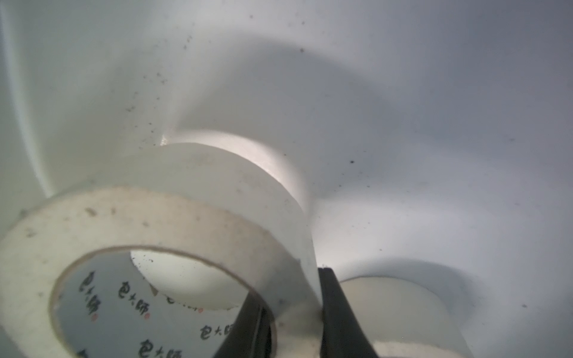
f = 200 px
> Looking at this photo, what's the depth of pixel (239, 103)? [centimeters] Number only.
9.7
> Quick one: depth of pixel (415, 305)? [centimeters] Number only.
12.1
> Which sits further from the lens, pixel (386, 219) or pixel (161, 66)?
pixel (386, 219)
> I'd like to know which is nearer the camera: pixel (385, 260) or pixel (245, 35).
pixel (245, 35)
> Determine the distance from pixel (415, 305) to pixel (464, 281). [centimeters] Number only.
4.4
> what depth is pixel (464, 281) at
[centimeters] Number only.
13.5
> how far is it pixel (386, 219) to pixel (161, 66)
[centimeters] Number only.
14.0
